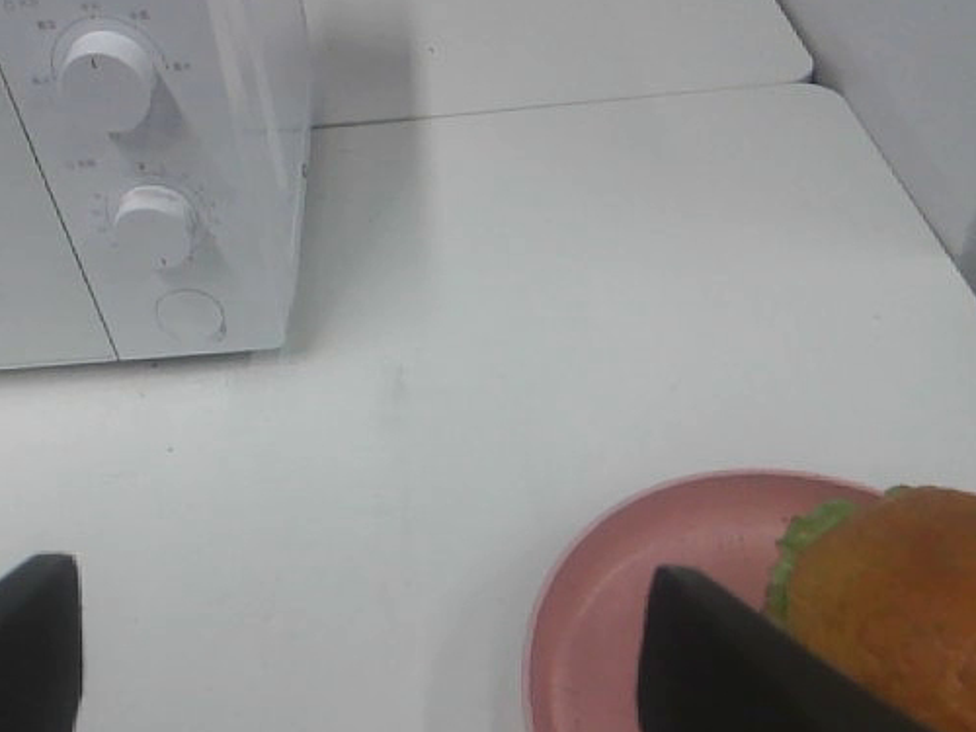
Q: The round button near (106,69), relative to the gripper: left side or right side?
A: left
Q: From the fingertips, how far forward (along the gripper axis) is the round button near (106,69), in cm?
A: 30.0 cm
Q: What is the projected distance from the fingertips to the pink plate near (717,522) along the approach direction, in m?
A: 0.269 m
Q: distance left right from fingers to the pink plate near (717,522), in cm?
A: 15.6 cm right
